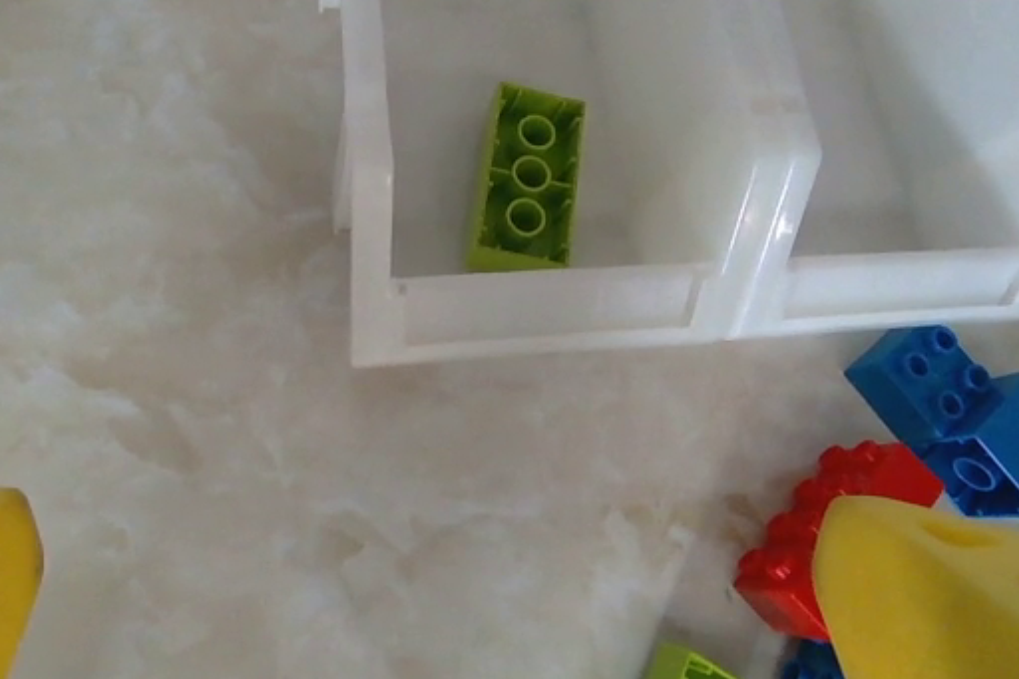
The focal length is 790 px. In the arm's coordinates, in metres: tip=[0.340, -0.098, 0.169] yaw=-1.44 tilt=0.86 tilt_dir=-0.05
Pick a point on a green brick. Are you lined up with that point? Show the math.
Green brick: at (526, 178)
Where the gripper would land, going straight down: (319, 551)
Error right in the image: about 0.063 m
Error up in the image: about 0.122 m
Image right, in the arm's axes = (cos(yaw), sin(yaw)) = (cos(-1.44), sin(-1.44)) = (0.130, -0.991)
Image up, in the arm's axes = (-sin(yaw), cos(yaw)) = (0.991, 0.130)
Move = error right * image right + error up * image up = 0.063 * (0.130, -0.991) + 0.122 * (0.991, 0.130) = (0.129, -0.047) m
New position = tip + move = (0.340, -0.098) + (0.129, -0.047) = (0.469, -0.145) m
Distance to move = sqrt(0.129^2 + (-0.047)^2) = 0.137 m
Lined up (within 0.02 m)? 0.137 >= 0.02, so no
